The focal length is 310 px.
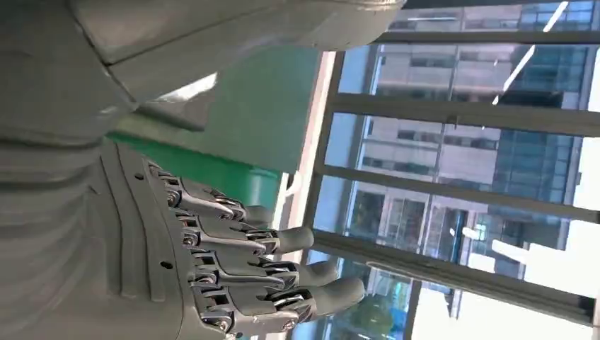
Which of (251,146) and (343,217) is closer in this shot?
(251,146)

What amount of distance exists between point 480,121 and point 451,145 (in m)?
0.266

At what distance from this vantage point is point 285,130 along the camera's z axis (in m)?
0.638

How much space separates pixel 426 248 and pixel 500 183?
2.359 ft

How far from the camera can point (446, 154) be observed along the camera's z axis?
2409mm

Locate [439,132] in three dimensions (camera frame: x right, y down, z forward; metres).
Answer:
(1.110, -0.315, 2.456)

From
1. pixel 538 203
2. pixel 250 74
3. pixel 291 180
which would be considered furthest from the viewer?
pixel 538 203

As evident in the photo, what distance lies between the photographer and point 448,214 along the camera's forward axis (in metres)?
2.338

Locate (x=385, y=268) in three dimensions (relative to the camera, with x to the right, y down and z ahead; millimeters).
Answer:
(681, 784, 2473)

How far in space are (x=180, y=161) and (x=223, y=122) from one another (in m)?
0.085

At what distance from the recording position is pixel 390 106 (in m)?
2.628

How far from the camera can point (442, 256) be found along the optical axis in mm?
2312

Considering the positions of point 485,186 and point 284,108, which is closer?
point 284,108

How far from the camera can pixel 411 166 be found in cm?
251.2

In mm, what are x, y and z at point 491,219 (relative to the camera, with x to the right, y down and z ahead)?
(1382, 343, 2205)

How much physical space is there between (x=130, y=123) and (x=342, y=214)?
97.24 inches

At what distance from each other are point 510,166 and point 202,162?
239.0cm

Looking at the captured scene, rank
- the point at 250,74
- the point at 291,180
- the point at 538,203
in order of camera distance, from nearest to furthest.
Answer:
the point at 250,74, the point at 291,180, the point at 538,203

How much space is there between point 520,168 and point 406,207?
83.7 centimetres

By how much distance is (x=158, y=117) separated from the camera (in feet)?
1.091

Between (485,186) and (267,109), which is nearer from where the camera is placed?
(267,109)

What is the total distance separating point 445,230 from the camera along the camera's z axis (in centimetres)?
232.8

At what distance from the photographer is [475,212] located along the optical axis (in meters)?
2.256
